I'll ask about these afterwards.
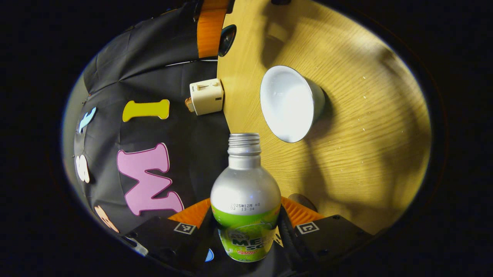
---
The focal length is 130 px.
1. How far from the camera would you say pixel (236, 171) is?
9.7 cm
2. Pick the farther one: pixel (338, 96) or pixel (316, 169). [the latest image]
pixel (316, 169)
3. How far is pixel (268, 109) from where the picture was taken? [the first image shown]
18.9 cm
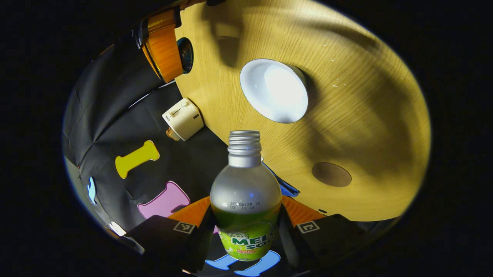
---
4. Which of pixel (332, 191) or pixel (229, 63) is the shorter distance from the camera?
pixel (229, 63)
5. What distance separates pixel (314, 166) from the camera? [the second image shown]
28.8 cm
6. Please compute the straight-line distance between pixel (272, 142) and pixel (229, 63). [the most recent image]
26.2 cm
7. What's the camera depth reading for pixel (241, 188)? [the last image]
8.3 cm
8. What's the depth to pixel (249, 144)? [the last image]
9.5 cm
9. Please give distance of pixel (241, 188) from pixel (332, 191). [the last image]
40.2 cm
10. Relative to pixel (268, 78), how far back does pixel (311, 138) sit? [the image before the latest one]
2.6 cm
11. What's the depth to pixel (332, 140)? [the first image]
14.0 cm
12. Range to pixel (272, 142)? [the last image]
34.9 cm
